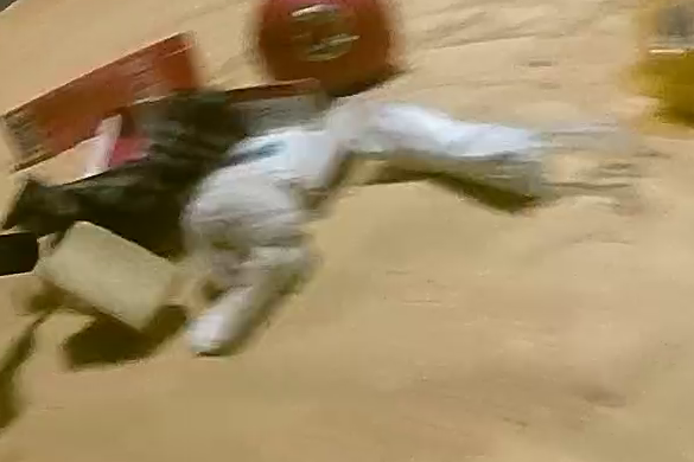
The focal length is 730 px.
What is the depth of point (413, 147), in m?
0.300
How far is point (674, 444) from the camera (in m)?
0.197
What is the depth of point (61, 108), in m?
0.411
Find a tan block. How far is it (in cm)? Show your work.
Pixel: (110, 273)
Endpoints: (91, 313), (125, 240)
Span in the image = sqrt((125 - 91)^2 + (313 - 240)^2) = 81 px
Real span: about 3.3 cm
Depth = focal length * real span / span in the image = 730 * 3.3 / 81 = 29.7 cm
